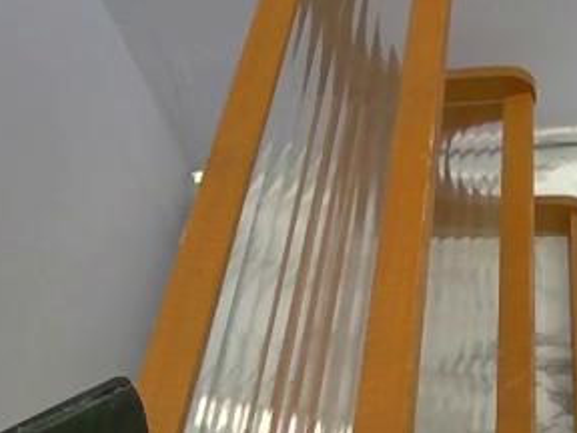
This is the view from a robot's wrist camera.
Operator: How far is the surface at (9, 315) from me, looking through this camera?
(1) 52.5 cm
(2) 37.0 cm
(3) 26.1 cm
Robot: 1
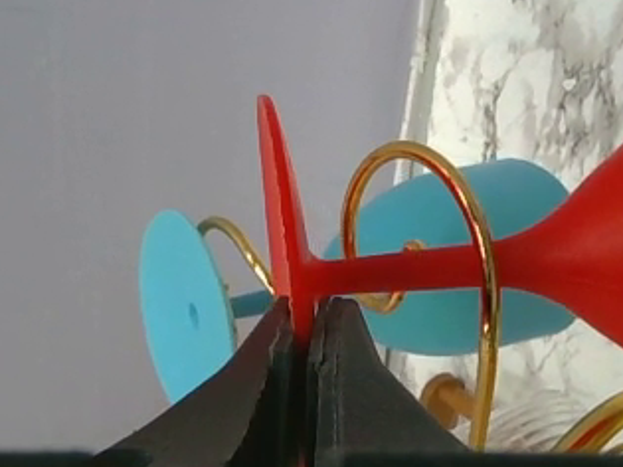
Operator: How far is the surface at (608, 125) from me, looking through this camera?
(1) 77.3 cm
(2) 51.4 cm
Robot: 2
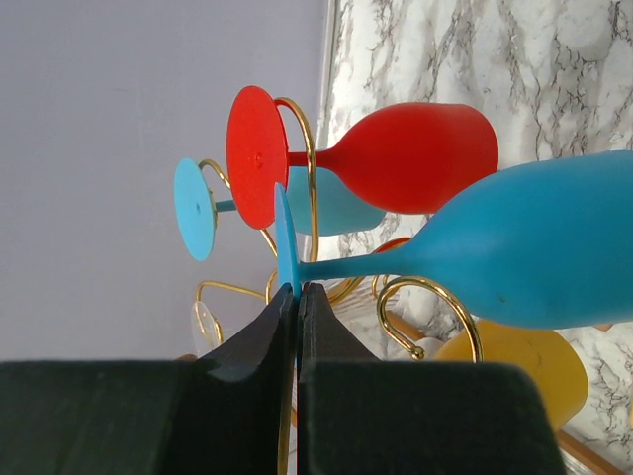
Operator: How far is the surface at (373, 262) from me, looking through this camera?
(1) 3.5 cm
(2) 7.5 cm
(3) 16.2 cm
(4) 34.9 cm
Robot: 3
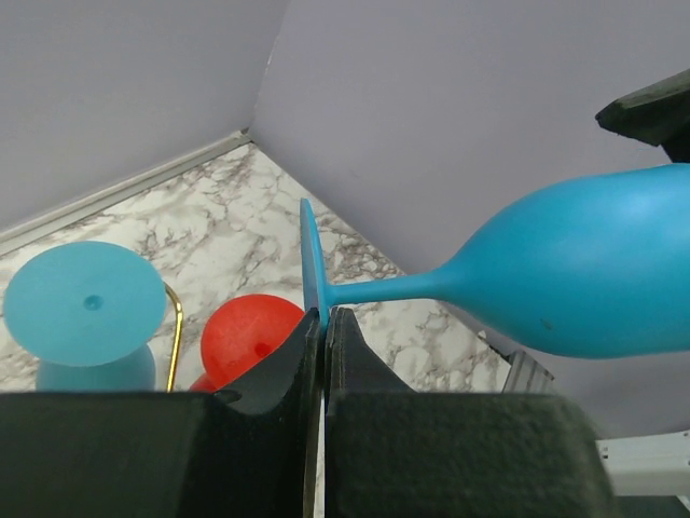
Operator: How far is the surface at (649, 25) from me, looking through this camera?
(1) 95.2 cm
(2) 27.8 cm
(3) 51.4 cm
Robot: 3
